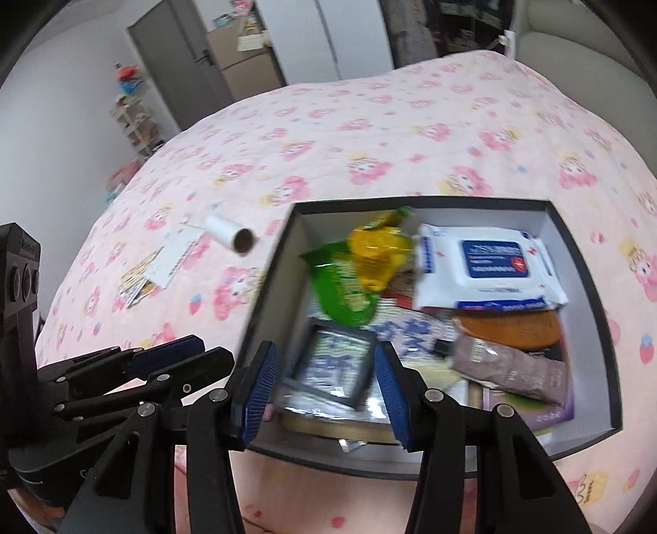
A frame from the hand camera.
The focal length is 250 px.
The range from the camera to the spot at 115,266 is 46.4 cm.
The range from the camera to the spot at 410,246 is 20.0 cm.
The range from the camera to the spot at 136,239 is 49.8 cm.
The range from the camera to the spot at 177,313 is 34.2 cm.
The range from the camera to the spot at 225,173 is 52.9 cm.
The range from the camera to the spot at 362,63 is 122.1 cm.
